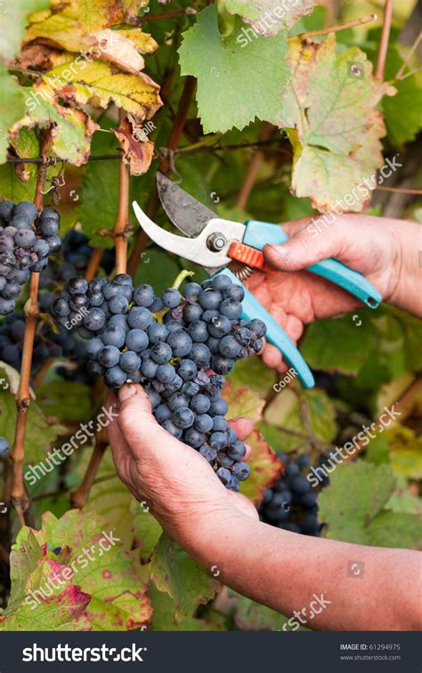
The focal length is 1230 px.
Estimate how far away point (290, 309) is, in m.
1.055
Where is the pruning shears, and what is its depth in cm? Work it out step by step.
Pixel: (248, 255)
Edges: (134, 202), (377, 307)
Apparent size = sqrt((377 - 134)^2 + (307 - 202)^2) = 265 px
Physical size: about 19.8 cm
Distance = focal length * physical size / apparent size = 1230 * 19.8 / 265 = 91.9 cm
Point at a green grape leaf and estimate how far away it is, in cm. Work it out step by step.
Pixel: (333, 124)
Edges: (326, 39), (340, 210)
Apparent size = sqrt((340 - 326)^2 + (210 - 39)^2) = 172 px
Physical size: about 13.8 cm
Distance = focal length * physical size / apparent size = 1230 * 13.8 / 172 = 98.7 cm
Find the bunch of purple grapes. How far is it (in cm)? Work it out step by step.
Pixel: (170, 354)
Edges: (77, 276), (248, 468)
Apparent size = sqrt((248 - 77)^2 + (468 - 276)^2) = 257 px
Physical size: about 17.7 cm
Distance = focal length * physical size / apparent size = 1230 * 17.7 / 257 = 84.7 cm
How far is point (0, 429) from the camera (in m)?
1.017
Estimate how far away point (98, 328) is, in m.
0.841
